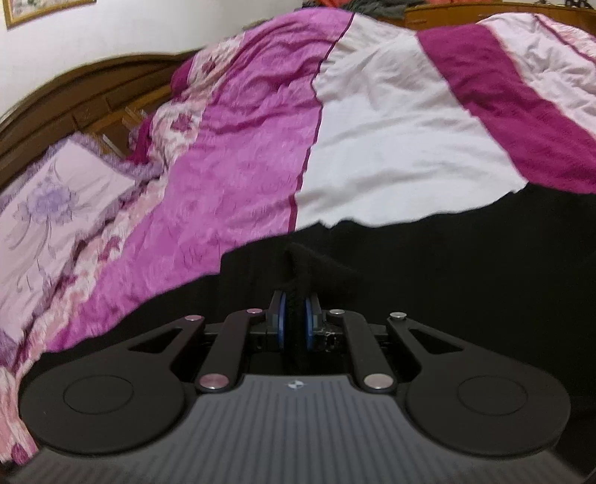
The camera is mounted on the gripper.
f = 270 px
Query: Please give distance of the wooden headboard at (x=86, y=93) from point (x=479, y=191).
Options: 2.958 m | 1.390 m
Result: 1.390 m
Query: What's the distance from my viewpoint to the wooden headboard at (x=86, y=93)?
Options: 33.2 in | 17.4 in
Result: 33.2 in
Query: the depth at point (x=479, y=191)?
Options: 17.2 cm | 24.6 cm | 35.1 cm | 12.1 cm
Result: 24.6 cm
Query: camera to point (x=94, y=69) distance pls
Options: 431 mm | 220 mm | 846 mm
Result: 846 mm
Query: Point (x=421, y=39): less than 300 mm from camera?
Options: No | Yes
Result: No
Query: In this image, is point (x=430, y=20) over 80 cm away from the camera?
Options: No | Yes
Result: Yes
